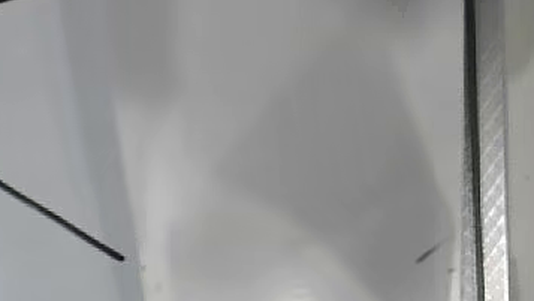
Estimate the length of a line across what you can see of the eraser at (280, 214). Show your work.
Real size ≈ 5.9 cm
Opposite edges: (134, 216), (459, 212)
Size in the image = √((459 − 134)² + (216 − 212)²) = 325 px
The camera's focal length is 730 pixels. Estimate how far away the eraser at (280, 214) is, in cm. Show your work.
Distance from the camera = focal length × real size ÷ size in the image = 730 × 5.9 ÷ 325 = 13.3 cm
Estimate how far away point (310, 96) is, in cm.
12.3
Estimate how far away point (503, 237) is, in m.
0.16
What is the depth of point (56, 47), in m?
0.15
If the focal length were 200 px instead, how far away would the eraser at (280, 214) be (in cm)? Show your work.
Distance from the camera = focal length × real size ÷ size in the image = 200 × 5.9 ÷ 325 = 3.6 cm
